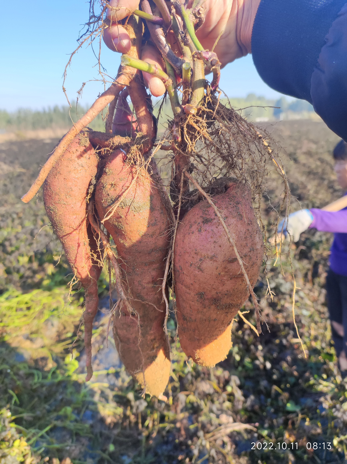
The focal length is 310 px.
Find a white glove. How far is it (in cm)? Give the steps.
Pixel: (296, 223)
Opposite edges: (278, 233), (311, 213)
Size in pixels = sqrt((311 - 278)**2 + (233 - 213)**2) = 39 px
Actual size ~ 13.0 cm
Distance from the camera = focal length * actual size / size in pixels = 310 * 13.0 / 39 = 103.3 cm
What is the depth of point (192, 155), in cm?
60.4
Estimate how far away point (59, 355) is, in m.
1.103
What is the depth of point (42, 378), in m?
1.018
